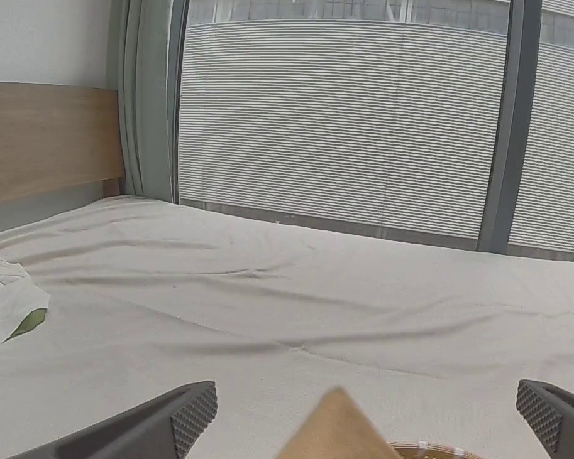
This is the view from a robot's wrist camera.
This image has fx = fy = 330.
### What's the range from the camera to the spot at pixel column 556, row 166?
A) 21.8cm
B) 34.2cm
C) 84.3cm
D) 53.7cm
C

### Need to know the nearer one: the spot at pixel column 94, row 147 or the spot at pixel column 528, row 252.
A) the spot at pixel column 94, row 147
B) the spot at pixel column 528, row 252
B

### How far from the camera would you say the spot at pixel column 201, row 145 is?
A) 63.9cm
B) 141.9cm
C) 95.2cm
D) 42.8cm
B

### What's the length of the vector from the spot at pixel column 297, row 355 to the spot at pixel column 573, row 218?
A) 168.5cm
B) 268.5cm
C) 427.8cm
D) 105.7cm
D

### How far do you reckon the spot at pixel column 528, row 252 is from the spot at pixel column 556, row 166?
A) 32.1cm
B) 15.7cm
A

